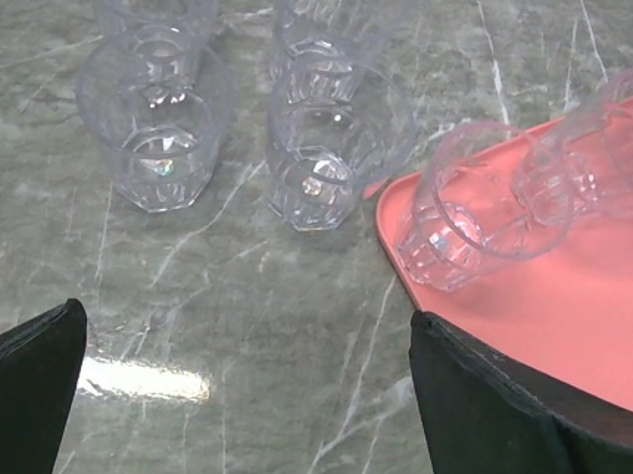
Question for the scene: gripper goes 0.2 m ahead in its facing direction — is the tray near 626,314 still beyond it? no
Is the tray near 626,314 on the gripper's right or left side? right
